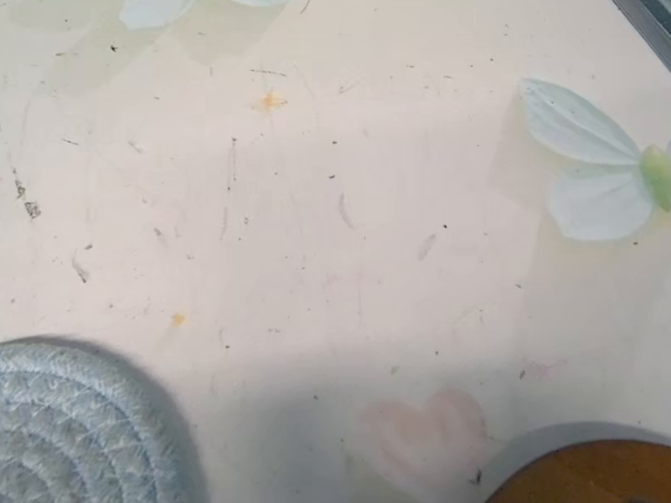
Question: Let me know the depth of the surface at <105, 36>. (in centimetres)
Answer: 27.0

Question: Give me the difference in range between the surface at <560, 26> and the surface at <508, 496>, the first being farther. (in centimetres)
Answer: 13.0

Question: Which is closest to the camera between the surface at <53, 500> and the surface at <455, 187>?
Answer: surface at <53, 500>

